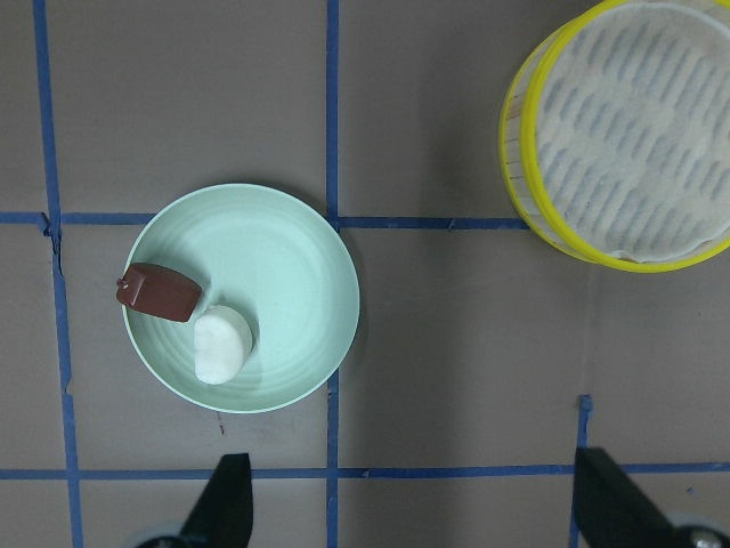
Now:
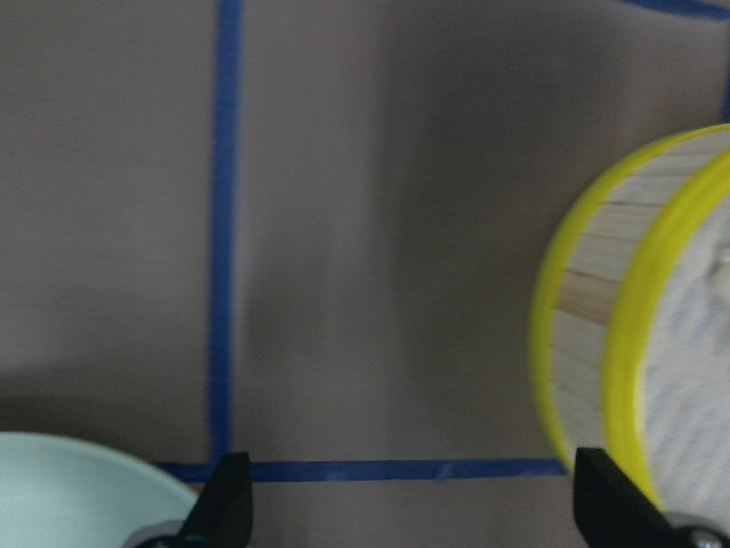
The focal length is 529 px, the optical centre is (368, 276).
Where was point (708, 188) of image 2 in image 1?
[564, 35]
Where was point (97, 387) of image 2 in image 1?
[273, 174]
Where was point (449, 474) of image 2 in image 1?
[455, 226]
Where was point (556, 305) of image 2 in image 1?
[508, 118]
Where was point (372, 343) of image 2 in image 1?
[407, 150]
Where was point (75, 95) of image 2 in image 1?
[259, 32]
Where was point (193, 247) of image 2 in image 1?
[314, 102]
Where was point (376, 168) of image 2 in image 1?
[403, 55]
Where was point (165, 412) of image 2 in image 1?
[305, 188]
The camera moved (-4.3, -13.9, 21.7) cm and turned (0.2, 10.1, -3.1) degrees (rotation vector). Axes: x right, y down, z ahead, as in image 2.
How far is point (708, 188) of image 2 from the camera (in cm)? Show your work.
In image 1: (564, 35)
Lens distortion: small
With the camera's turn undone = (564, 35) rotated by (-0.2, -10.1, 3.1) degrees = (475, 57)
Shift in x = 475 - 708 = -233 px
Pixels from centre = 475 - 368 = 107 px
Depth = (focal length × move right - pixels from centre × move ahead) / shift = (529 × (-4.3) - 107 × 21.7) / (-233) = (-2274.7 - 2321.9) / (-233) = -4596.6 / (-233) = 19.7 cm
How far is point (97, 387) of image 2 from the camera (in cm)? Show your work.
In image 1: (273, 174)
Lens distortion: small
With the camera's turn undone = (273, 174) rotated by (-0.2, -10.1, 3.1) degrees = (179, 163)
Shift in y = 163 - 387 = -224 px
Pixels from centre = 163 - 276 = -113 px
Depth = (focal length × move down - pixels from centre × move ahead) / shift = (529 × (-13.9) - (-113) × 21.7) / (-224) = (-7353.1 - (-2452.1)) / (-224) = -4901 / (-224) = 21.9 cm
